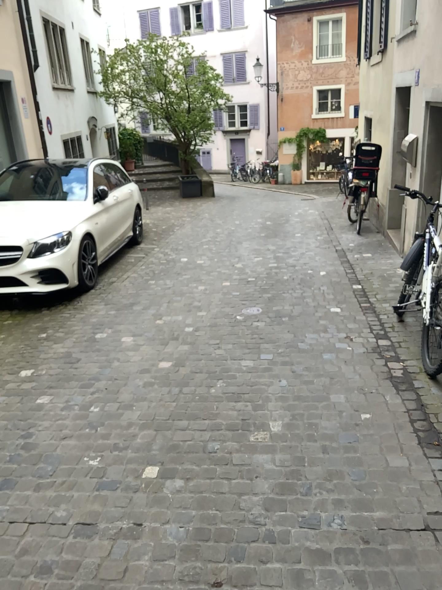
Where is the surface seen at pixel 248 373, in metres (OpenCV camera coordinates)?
(0.20, 0.59, 3.41)

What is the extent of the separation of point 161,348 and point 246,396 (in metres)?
1.07

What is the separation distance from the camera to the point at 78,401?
10.4ft

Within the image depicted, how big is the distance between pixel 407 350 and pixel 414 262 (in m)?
0.64

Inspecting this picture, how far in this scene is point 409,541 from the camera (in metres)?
1.92

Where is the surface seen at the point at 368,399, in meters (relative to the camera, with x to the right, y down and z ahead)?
(0.89, 0.66, 2.96)

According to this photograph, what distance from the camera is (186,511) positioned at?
214 cm

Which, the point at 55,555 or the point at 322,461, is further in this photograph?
the point at 322,461

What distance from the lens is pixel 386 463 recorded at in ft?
7.81

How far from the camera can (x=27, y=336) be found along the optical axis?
440cm

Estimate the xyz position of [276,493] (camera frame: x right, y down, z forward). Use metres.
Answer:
(0.25, 0.92, 2.22)

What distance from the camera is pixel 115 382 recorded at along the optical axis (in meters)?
3.40

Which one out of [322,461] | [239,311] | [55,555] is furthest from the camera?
[239,311]

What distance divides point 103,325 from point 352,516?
301 centimetres

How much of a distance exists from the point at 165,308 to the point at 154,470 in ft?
8.27

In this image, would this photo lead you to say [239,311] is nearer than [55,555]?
No

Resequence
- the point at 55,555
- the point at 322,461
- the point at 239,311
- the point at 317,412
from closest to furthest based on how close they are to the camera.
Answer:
the point at 55,555
the point at 322,461
the point at 317,412
the point at 239,311

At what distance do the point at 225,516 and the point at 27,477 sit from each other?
1.04m

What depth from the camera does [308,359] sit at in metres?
3.55

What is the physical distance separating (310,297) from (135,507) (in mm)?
3156

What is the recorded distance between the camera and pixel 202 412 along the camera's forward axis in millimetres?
2939

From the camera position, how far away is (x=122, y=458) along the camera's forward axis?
2547mm
